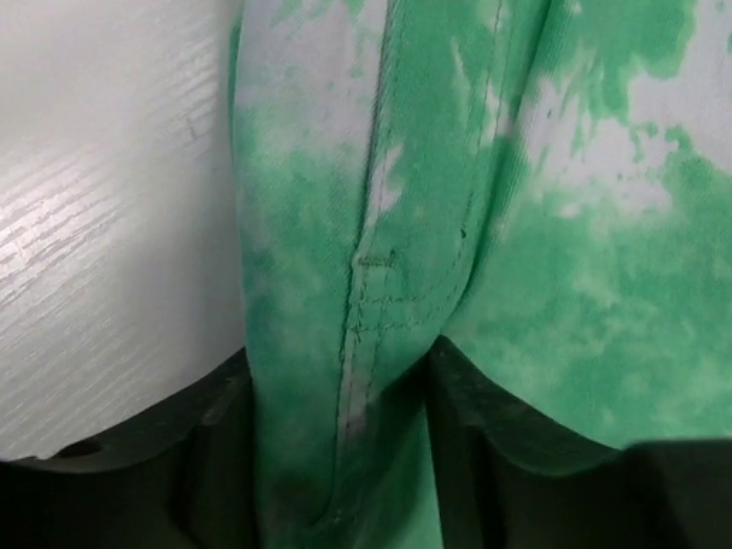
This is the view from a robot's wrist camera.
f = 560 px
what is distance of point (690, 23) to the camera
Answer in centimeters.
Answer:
14.6 cm.
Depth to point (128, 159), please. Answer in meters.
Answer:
0.125 m.
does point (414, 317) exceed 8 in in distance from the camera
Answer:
No.
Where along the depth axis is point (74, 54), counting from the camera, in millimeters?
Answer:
119 mm.
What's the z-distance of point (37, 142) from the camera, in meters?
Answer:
0.118 m.
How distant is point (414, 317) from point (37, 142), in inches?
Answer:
3.5 in.
